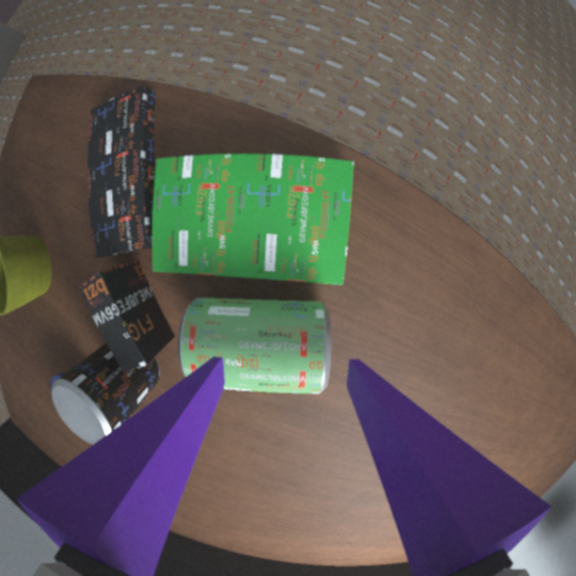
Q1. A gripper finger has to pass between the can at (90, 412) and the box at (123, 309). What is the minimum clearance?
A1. 0.5 cm

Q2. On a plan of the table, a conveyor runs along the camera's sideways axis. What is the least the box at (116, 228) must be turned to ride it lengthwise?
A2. 85°

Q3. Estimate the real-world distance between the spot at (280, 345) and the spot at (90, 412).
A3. 16.6 cm

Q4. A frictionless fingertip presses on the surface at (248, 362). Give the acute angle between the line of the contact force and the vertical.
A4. 8°

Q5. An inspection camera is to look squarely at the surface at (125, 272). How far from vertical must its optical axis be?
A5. 90°

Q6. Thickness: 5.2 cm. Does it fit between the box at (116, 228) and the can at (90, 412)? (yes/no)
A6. Yes

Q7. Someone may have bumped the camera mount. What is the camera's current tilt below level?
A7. 76°

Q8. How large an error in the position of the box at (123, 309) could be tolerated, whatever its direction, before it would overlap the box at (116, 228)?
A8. 1.0 cm

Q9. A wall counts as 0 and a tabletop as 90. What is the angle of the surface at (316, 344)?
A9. 59°

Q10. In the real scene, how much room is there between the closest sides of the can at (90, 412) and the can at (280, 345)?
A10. 6.5 cm

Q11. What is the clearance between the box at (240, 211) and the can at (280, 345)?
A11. 1.5 cm

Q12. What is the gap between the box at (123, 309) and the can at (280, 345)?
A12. 3.7 cm

